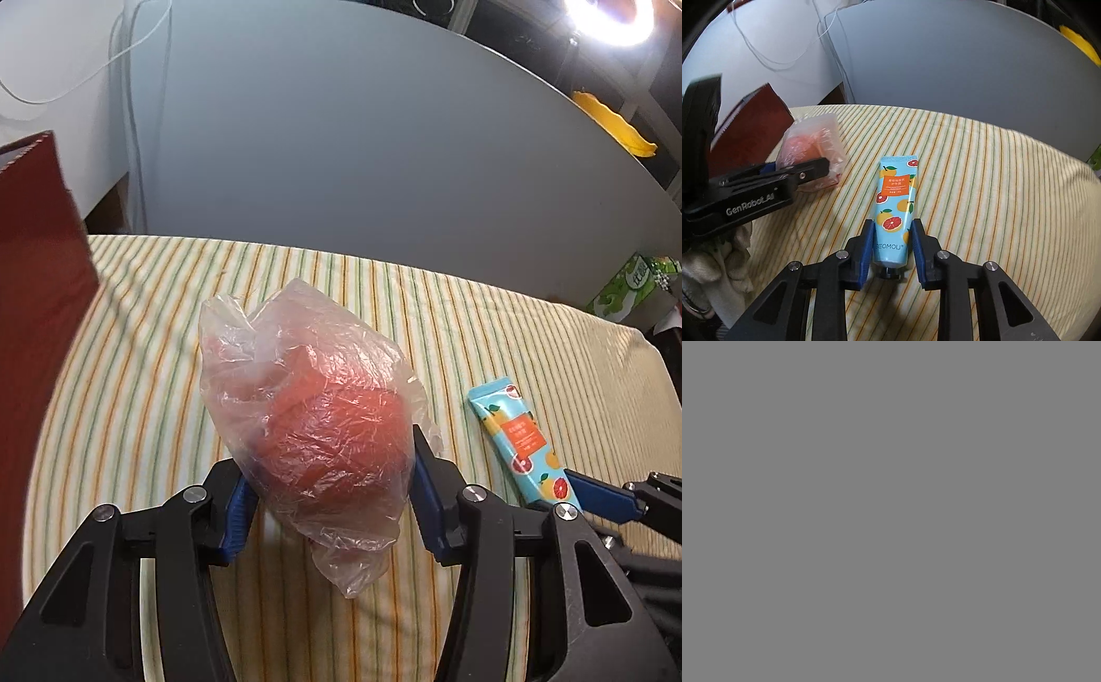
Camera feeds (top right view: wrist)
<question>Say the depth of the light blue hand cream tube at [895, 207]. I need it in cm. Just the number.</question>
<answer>12</answer>
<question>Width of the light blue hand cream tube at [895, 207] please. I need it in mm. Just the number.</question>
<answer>28</answer>
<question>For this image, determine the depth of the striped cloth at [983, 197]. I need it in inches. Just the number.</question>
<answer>5</answer>
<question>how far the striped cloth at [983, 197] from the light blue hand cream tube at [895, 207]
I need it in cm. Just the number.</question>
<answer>8</answer>
